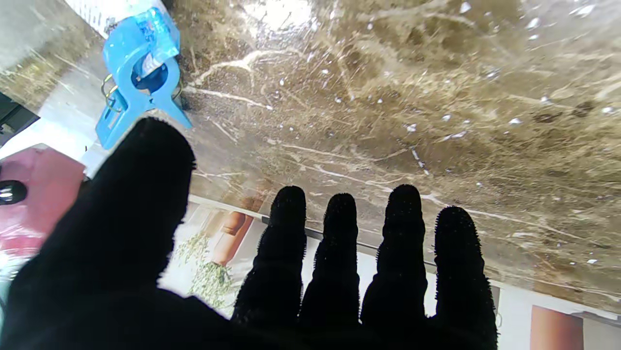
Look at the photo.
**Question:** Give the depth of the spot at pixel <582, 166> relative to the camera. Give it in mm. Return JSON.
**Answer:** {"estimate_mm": 176}

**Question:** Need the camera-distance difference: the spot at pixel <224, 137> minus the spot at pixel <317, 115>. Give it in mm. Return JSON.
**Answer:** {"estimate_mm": 114}

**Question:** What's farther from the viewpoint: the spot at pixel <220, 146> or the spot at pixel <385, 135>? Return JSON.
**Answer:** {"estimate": "spot at pixel <220, 146>"}

